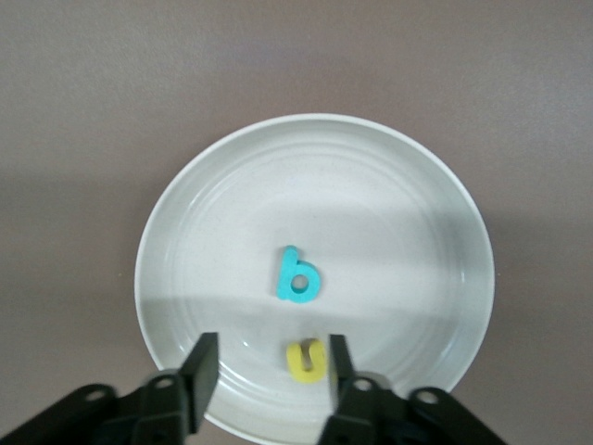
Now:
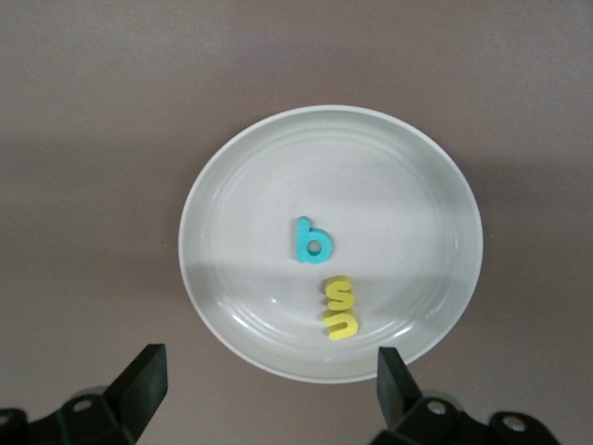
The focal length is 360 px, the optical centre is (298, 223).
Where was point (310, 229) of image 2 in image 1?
[298, 261]
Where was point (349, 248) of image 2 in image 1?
[339, 285]
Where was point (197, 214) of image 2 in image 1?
[161, 236]
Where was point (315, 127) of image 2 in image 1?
[307, 141]
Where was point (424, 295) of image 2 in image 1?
[424, 342]
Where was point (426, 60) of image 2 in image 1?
[431, 77]
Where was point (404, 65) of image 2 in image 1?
[407, 80]
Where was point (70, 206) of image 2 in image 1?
[4, 221]
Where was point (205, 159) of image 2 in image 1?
[175, 173]
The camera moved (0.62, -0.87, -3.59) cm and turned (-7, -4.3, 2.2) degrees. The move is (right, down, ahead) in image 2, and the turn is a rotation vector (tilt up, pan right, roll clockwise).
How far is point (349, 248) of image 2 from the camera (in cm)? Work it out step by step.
In image 1: (339, 285)
Lens distortion: small
With the camera's turn undone = (339, 285) rotated by (7, 4.3, -2.2) degrees = (367, 239)
Parallax in x = 367 - 349 = 18 px
Pixels from centre = 367 - 298 = 69 px
Depth = (focal length * move right - pixels from centre * move ahead) / parallax = (360 * 0.62 - 69 * (-3.59)) / 18 = (223.2 - (-247.71)) / 18 = 470.91 / 18 = 26.2 cm
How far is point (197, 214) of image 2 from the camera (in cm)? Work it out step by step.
In image 1: (161, 236)
Lens distortion: small
With the camera's turn undone = (161, 236) rotated by (7, 4.3, -2.2) degrees = (191, 197)
Parallax in y = 197 - 214 = -17 px
Pixels from centre = 197 - 223 = -26 px
Depth = (focal length * move down - pixels from centre * move ahead) / parallax = (360 * (-0.87) - (-26) * (-3.59)) / (-17) = (-313.2 - 93.34) / (-17) = -406.54 / (-17) = 23.9 cm
